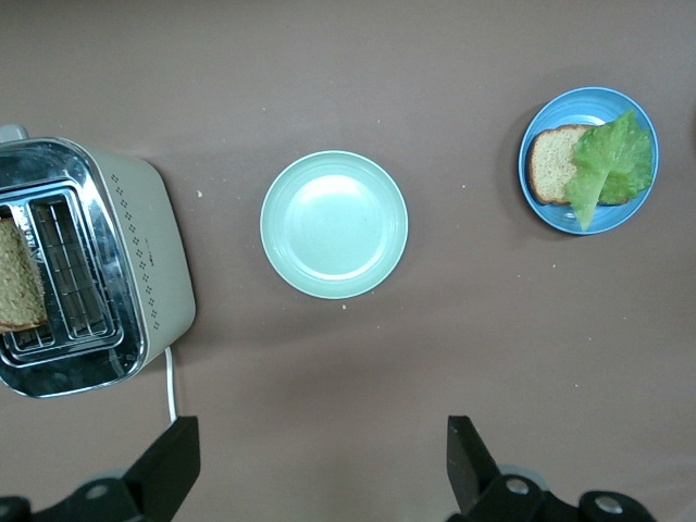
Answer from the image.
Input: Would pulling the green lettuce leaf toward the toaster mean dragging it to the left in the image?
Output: yes
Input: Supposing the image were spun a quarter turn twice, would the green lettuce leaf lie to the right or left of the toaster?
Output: left
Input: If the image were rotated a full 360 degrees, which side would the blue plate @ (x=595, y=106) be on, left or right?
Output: right
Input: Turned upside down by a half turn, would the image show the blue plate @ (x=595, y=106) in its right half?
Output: no
